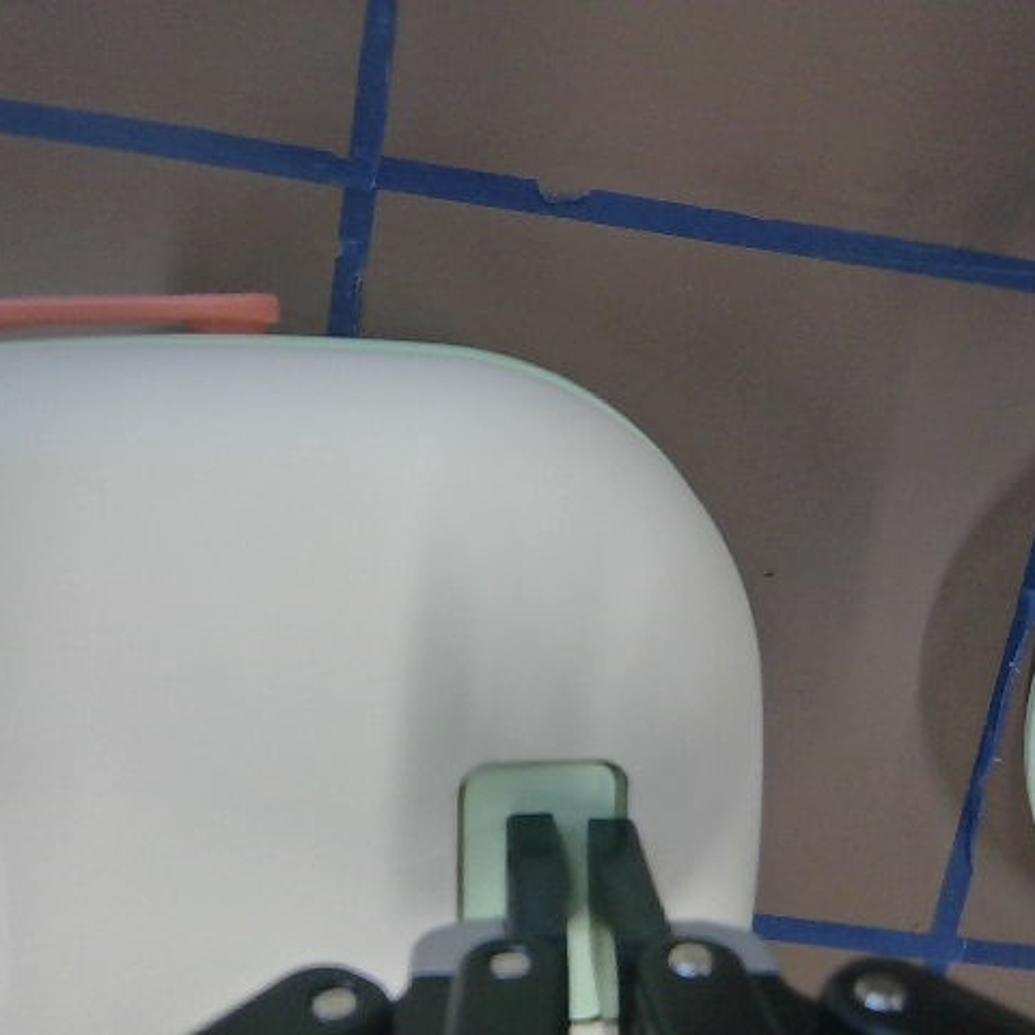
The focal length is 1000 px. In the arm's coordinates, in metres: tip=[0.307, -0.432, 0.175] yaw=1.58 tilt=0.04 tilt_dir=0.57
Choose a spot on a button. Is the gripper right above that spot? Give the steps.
Button: at (492, 805)
Where the gripper would land: (517, 622)
Error right in the image ≈ -0.012 m
Error up in the image ≈ 0.014 m, ignoring height (the point only appears below the landing spot because of the viewpoint)
Image right, in the arm's axes = (cos(yaw), sin(yaw)) = (cos(1.58), sin(1.58)) = (-0.009, 1.000)
Image up, in the arm's axes = (-sin(yaw), cos(yaw)) = (-1.000, -0.009)
Move = error right * image right + error up * image up = -0.012 * (-0.009, 1.000) + 0.014 * (-1.000, -0.009) = (-0.014, -0.012) m
Goal = tip + move = (0.307, -0.432) + (-0.014, -0.012) = (0.293, -0.444) m
Distance to move = sqrt((-0.014)^2 + (-0.012)^2) = 0.018 m
Lined up (within 0.02 m)? 0.018 < 0.02, so yes
